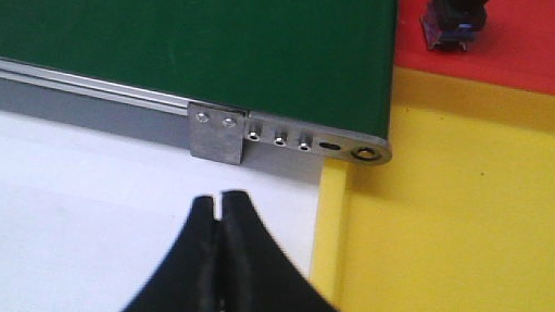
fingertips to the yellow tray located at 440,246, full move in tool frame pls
right by 13.1 cm / down by 13.2 cm / forward by 17.5 cm
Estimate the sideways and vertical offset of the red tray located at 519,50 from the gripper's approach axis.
right by 22.0 cm / down by 4.2 cm
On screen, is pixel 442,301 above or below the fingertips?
below
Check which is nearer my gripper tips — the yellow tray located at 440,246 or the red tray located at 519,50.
the yellow tray
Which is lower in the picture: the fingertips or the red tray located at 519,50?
the fingertips
